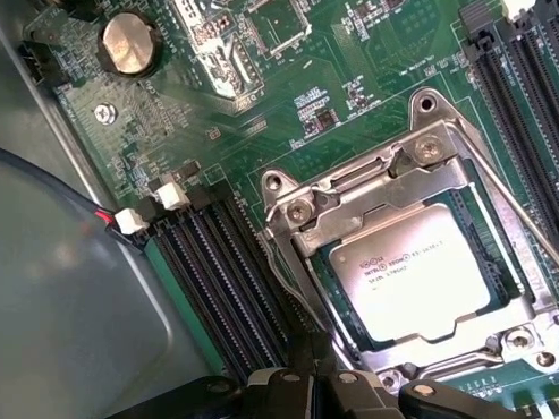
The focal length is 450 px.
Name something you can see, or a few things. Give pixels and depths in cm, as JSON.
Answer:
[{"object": "motherboard", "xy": [254, 121], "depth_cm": 15.7}]

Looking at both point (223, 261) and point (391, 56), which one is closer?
point (391, 56)

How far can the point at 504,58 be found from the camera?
13.0cm

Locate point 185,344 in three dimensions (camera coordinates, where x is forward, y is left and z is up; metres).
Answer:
(0.181, 0.039, -0.056)

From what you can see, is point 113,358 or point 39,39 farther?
point 39,39

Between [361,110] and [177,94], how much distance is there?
66mm

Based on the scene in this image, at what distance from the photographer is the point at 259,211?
164 mm

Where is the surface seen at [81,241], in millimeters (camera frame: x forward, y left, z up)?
(158, 71, -12)

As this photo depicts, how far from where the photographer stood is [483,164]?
0.135 m

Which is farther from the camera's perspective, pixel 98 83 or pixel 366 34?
pixel 98 83

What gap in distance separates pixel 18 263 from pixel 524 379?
17.1 cm

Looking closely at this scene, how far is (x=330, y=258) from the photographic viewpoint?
0.152 meters

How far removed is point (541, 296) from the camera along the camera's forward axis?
0.143 meters

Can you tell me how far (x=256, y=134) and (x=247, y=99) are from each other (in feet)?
0.040

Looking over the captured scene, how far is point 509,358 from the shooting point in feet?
0.483

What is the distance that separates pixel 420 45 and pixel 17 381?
0.491 ft

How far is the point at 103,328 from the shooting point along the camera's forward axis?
150 millimetres

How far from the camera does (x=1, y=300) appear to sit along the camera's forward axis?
0.401 ft
